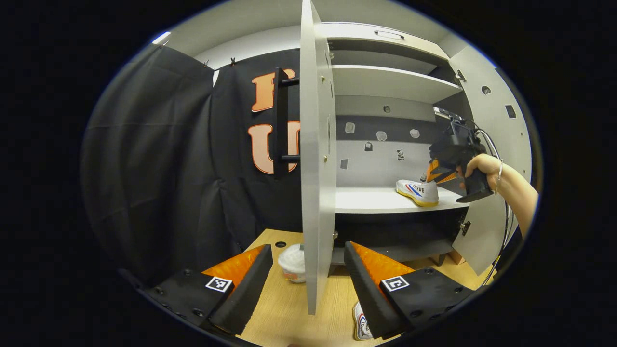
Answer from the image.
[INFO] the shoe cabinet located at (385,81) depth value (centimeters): 39.1
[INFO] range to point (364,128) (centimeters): 57.7
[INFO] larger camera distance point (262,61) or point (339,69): point (262,61)
